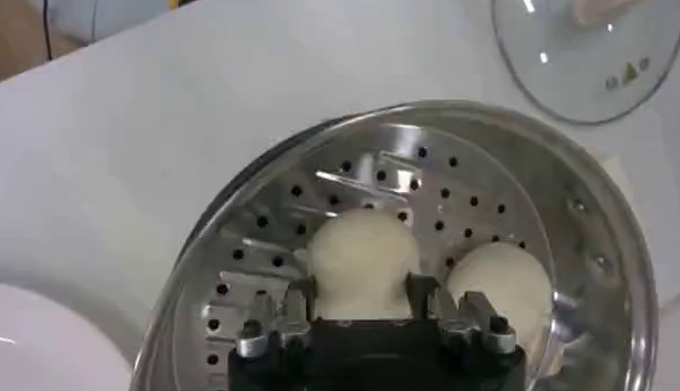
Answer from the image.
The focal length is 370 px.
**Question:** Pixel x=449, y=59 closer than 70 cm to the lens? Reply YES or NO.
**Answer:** YES

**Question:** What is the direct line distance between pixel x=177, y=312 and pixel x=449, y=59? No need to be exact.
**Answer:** 36 cm

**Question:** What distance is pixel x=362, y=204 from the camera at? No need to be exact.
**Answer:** 24 cm

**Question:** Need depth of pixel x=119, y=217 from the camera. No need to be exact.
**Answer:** 34 cm

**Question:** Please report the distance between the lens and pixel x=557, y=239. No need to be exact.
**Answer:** 27 cm

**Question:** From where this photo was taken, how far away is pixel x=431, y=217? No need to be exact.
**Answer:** 26 cm

